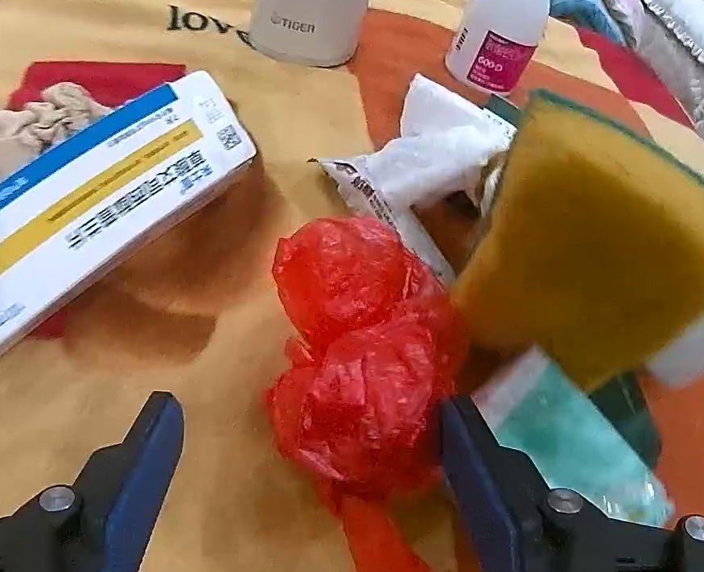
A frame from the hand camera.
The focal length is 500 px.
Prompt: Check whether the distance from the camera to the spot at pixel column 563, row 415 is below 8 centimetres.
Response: no

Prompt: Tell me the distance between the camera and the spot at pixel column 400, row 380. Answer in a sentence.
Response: The range from the camera to the spot at pixel column 400, row 380 is 11.7 centimetres.

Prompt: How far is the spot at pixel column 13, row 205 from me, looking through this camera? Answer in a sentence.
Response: The spot at pixel column 13, row 205 sits 12.4 centimetres from the camera.

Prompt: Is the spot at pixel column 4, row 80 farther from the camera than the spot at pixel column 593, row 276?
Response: yes

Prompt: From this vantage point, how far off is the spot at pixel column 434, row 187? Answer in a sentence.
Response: In this image, the depth of the spot at pixel column 434, row 187 is roughly 17.7 centimetres.

